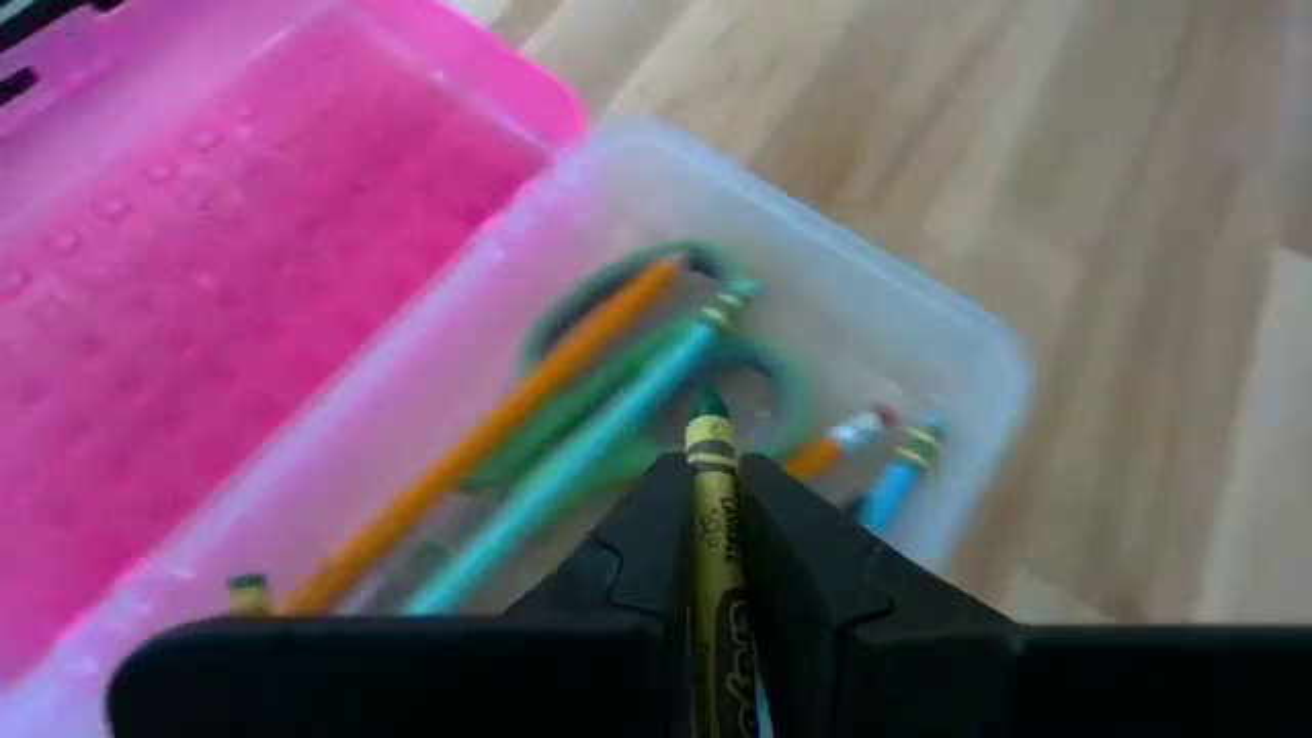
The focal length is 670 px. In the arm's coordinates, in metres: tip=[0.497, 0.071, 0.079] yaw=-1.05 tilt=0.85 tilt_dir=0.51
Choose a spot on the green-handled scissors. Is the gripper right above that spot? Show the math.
Green-handled scissors: at (616, 347)
Spot straight below the gripper: (698, 580)
Gap right in the image ≈ -0.023 m
Gap up in the image ≈ 0.066 m
Image right, in the arm's axes = (cos(yaw), sin(yaw)) = (cos(-1.05), sin(-1.05)) = (0.498, -0.867)
Image up, in the arm's axes = (-sin(yaw), cos(yaw)) = (0.867, 0.498)
Move = gap right · image right + gap up · image up = -0.023 · (0.498, -0.867) + 0.066 · (0.867, 0.498) = (0.046, 0.053) m
Goal = tip + move = (0.497, 0.071) + (0.046, 0.053) = (0.543, 0.124) m
Distance to move = √(0.046² + 0.053²) = 0.070 m
Lined up (within 0.02 m)? 0.070 ≥ 0.02, so no
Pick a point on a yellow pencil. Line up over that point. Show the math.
Yellow pencil: at (708, 523)
Spot straight below the gripper: (698, 580)
Gap right in the image ≈ -0.004 m
Gap up in the image ≈ -0.009 m (as if seen from straight overhead; perspective puts the point's pixel above the landing spot)
Image right, in the arm's axes = (cos(yaw), sin(yaw)) = (cos(-1.05), sin(-1.05)) = (0.498, -0.867)
Image up, in the arm's axes = (-sin(yaw), cos(yaw)) = (0.867, 0.498)
Move = gap right · image right + gap up · image up = -0.004 · (0.498, -0.867) + (-0.009) · (0.867, 0.498) = (-0.010, -0.001) m
Goal = tip + move = (0.497, 0.071) + (-0.010, -0.001) = (0.487, 0.070) m
Distance to move = √((-0.010)² + (-0.001)²) = 0.010 m
Lined up already (within 0.02 m)? 0.010 < 0.02, so yes
